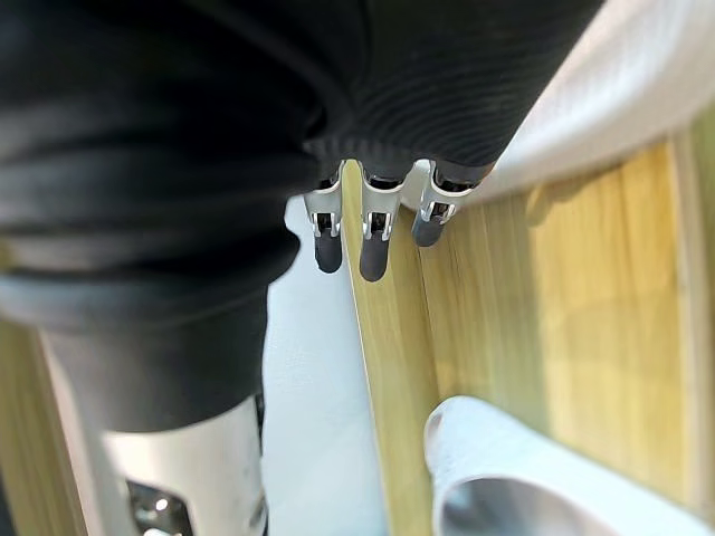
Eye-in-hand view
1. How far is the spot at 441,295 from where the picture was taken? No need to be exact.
32 centimeters
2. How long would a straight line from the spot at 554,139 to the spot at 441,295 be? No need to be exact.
20 centimeters
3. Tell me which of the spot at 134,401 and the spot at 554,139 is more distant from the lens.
the spot at 554,139
